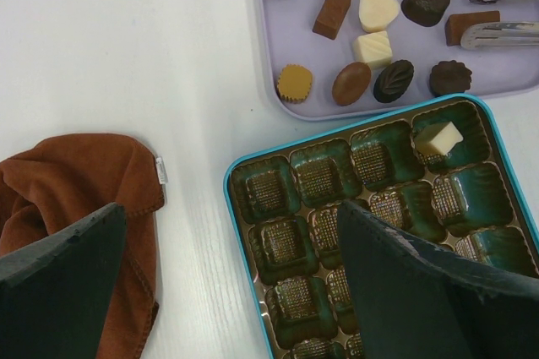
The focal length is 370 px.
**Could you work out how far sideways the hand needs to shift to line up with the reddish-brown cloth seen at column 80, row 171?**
left: 13.2 centimetres

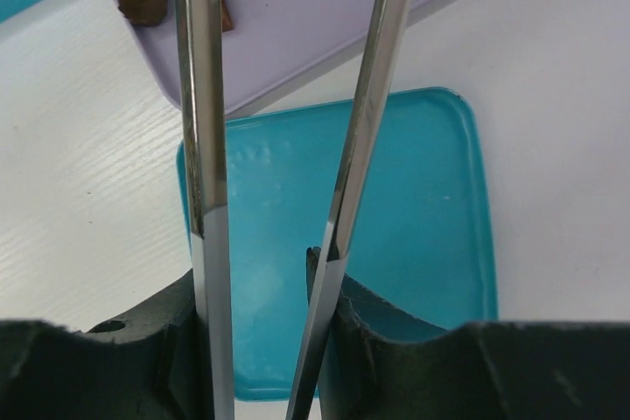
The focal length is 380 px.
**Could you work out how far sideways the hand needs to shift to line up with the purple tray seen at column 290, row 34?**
right: 1.5 centimetres

